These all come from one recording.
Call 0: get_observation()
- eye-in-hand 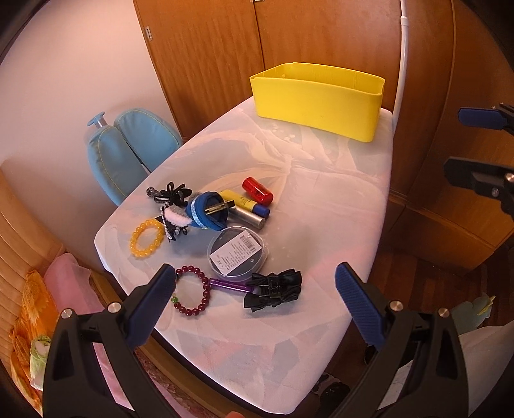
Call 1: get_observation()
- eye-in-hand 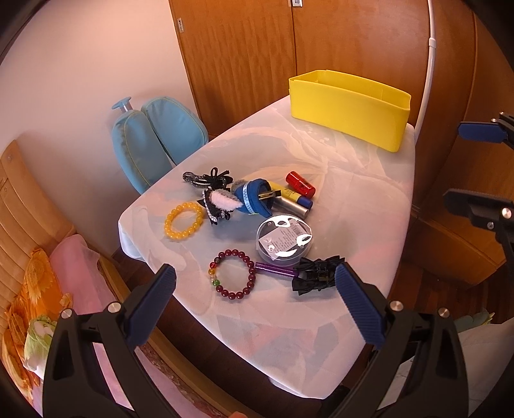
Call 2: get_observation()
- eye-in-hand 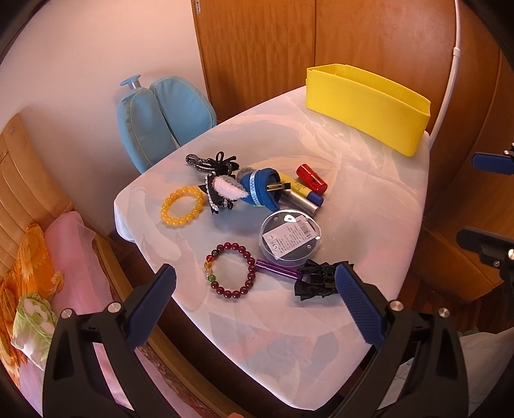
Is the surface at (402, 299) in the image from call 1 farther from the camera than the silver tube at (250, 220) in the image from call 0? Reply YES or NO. YES
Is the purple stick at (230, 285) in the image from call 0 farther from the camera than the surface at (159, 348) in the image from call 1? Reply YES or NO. NO
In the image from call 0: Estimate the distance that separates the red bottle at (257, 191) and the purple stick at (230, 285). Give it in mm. 151
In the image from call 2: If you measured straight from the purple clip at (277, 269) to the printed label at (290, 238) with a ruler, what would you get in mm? 41
